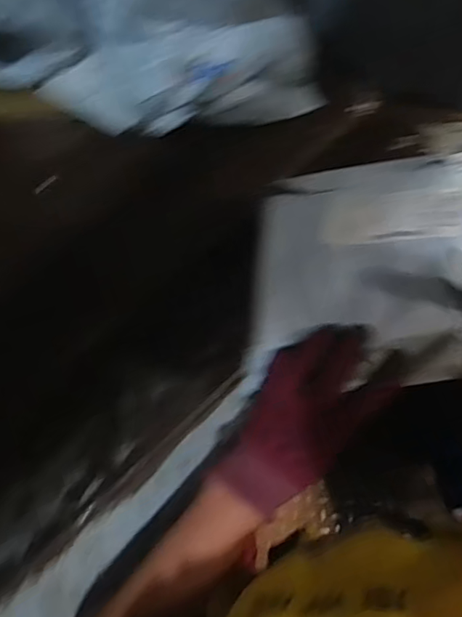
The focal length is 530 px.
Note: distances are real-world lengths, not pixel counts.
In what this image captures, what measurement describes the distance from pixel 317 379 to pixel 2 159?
54.3cm

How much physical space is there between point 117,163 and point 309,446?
0.502m

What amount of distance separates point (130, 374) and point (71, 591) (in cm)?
21.4

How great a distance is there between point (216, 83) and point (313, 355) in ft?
1.309

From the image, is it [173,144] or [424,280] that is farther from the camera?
[173,144]

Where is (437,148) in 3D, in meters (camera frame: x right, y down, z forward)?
(0.267, -0.207, 0.655)

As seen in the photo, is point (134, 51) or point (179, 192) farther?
point (179, 192)

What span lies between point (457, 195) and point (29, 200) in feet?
1.781

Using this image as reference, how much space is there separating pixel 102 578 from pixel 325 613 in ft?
0.867

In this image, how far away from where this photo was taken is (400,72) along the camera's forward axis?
710 millimetres

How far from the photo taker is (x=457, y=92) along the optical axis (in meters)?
0.670

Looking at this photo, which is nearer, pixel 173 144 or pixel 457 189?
pixel 457 189

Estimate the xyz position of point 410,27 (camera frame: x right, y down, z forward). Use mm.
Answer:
(238, -371, 660)

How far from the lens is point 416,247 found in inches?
18.02

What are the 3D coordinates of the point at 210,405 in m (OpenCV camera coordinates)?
(-0.020, 0.098, 0.554)

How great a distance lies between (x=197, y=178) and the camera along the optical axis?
0.747 metres

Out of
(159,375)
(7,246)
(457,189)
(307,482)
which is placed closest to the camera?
(307,482)

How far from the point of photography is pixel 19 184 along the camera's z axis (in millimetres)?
719

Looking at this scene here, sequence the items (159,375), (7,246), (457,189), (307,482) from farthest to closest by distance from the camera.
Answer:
(7,246), (159,375), (457,189), (307,482)

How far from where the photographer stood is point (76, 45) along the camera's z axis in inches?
25.03

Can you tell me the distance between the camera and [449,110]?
693mm

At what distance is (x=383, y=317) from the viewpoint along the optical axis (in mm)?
426

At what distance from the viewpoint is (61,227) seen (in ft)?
2.374
